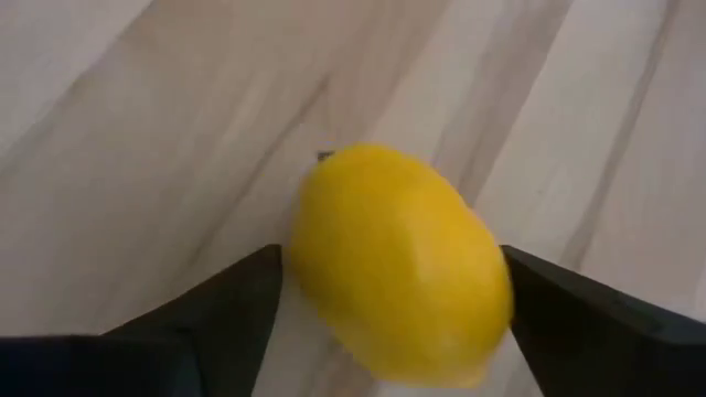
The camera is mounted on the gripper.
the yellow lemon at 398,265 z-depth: 3.1 in
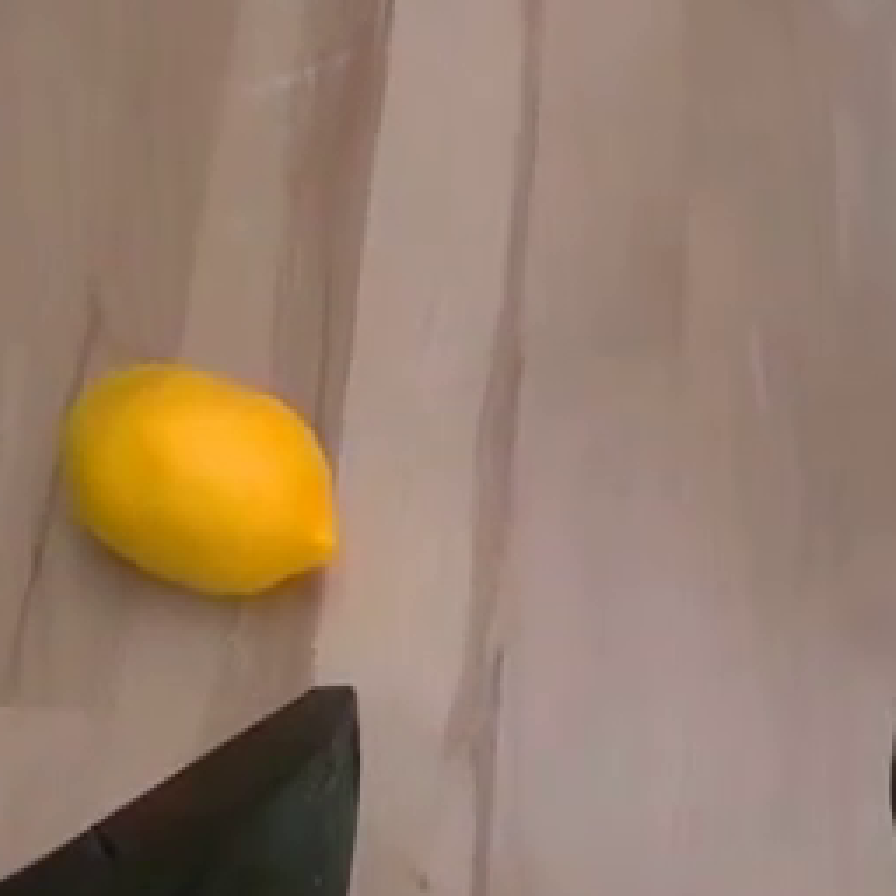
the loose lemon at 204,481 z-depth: 10.0 in
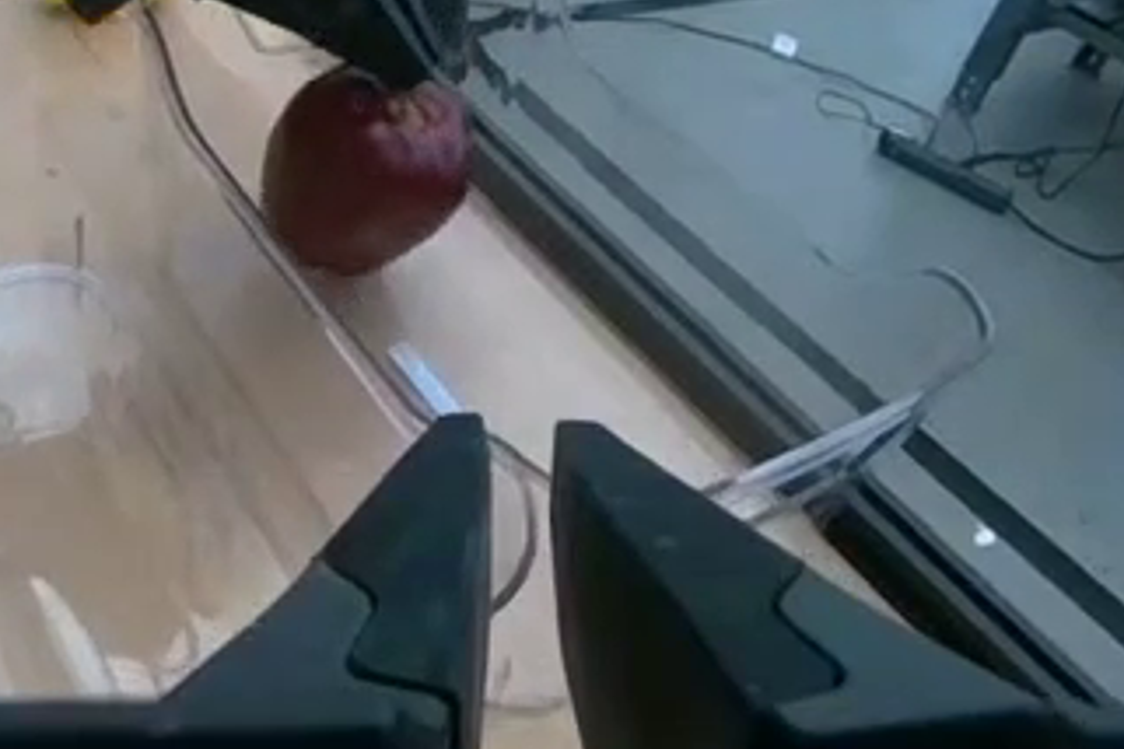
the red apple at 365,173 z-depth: 15.4 in
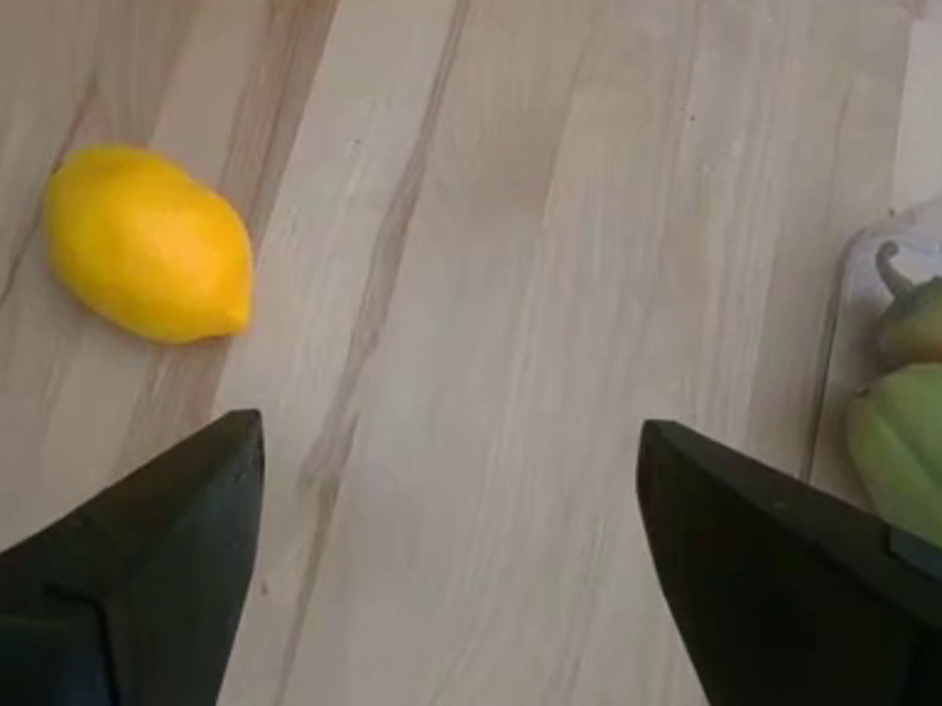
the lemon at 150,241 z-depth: 8.6 in
